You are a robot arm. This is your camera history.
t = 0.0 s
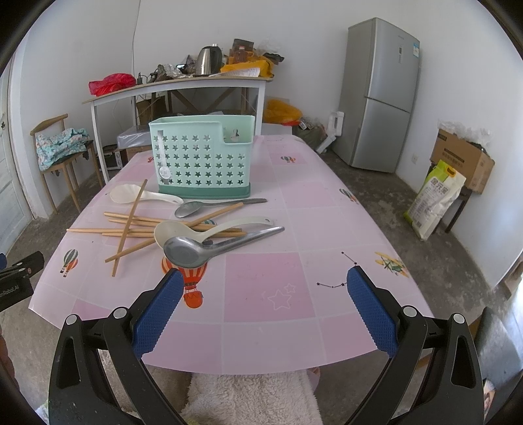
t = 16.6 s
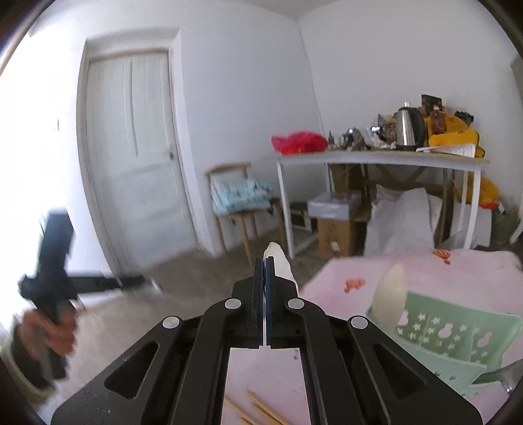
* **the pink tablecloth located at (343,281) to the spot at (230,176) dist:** 134.5 centimeters
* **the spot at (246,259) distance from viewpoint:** 149.4 centimeters
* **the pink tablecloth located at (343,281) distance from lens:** 39.0 centimeters
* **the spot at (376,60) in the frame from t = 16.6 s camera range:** 135.6 centimeters
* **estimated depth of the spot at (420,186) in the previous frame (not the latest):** 156.4 centimeters
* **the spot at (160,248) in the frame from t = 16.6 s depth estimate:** 154.9 centimeters
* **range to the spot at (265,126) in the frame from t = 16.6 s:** 174.4 centimeters
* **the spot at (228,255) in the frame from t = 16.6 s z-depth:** 158.4 centimeters
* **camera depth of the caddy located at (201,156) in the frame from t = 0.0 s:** 30.4 centimeters
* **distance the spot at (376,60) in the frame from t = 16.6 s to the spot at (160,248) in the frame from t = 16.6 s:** 277.9 centimeters
